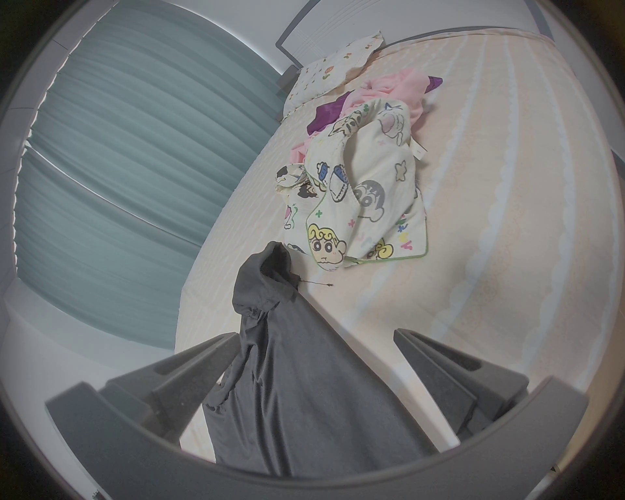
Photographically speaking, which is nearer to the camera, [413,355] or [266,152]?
[413,355]

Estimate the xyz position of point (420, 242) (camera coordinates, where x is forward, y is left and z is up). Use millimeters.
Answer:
(150, -108, 8)

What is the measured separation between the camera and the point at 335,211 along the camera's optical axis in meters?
0.148

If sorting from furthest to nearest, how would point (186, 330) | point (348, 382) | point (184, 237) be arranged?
point (184, 237) → point (186, 330) → point (348, 382)

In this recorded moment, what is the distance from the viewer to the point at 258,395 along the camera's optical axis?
20.4 cm

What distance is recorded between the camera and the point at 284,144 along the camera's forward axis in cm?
66.0

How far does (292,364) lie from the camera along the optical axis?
0.621 ft

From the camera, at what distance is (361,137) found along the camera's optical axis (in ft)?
0.459

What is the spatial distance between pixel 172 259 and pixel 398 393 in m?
1.851

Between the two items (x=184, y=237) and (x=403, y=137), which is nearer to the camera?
(x=403, y=137)

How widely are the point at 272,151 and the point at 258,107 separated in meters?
0.891

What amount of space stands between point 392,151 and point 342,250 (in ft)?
0.351

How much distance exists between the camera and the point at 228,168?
49.73 inches

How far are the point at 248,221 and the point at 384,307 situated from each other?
1.624ft

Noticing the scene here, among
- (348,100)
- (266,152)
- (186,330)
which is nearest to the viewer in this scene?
(348,100)

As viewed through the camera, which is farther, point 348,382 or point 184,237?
point 184,237

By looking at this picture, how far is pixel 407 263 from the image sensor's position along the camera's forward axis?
158 millimetres

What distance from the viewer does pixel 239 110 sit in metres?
1.087

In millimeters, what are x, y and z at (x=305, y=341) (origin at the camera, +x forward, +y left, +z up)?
(184, 8, -107)

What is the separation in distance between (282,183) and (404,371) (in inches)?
11.99

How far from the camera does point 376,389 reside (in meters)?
0.113

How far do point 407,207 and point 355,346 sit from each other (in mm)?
150

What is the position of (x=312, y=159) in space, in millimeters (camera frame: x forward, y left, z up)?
(167, -1, 98)
